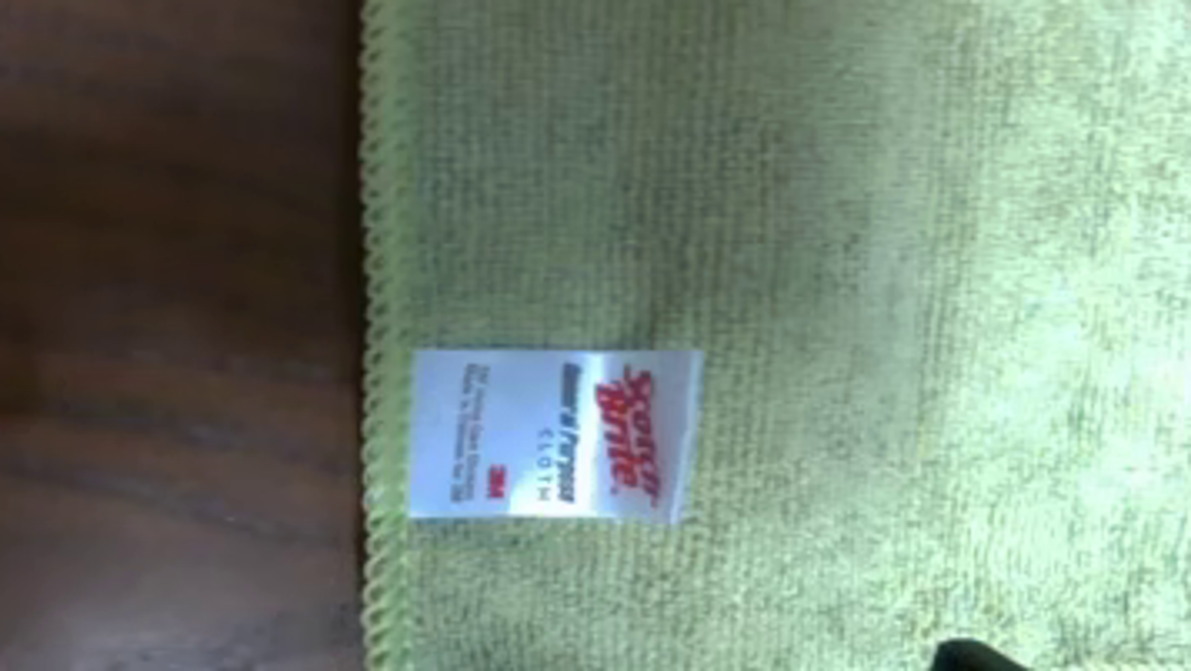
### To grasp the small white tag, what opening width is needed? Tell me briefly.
I'd put it at 0.020 metres.

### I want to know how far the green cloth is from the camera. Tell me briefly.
Roughly 0.145 metres.

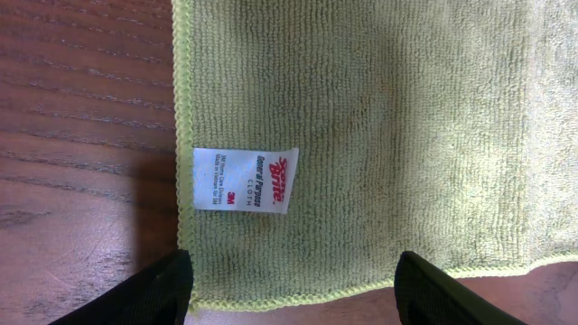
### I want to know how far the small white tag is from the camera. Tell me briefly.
Roughly 0.099 metres.

